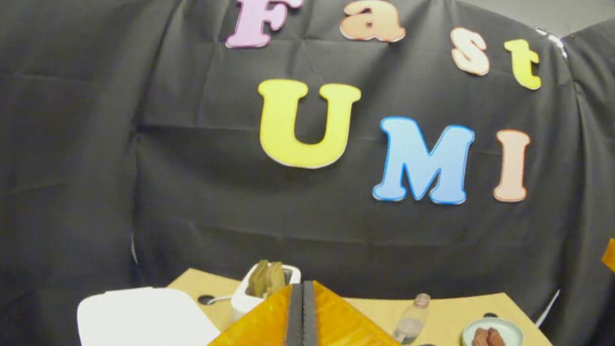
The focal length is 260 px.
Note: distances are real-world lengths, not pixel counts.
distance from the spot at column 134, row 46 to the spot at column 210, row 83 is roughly 16.6 in
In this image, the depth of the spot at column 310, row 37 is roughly 33.5 in.
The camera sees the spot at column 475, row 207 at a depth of 32.2 in.
